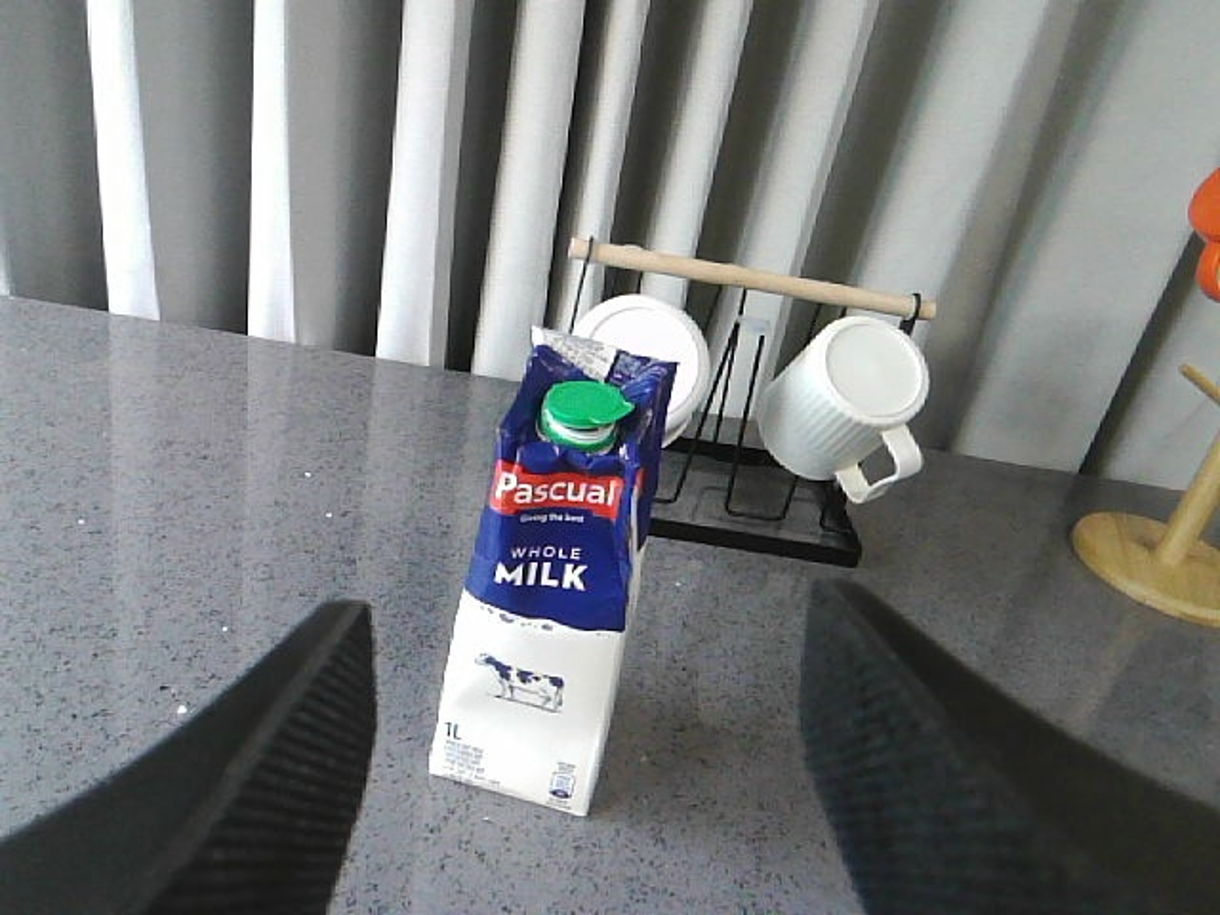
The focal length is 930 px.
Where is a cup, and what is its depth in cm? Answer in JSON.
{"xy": [845, 399], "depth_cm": 56.9}
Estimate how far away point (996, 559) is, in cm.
70.2
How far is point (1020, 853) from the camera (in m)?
0.07
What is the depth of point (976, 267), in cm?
79.8
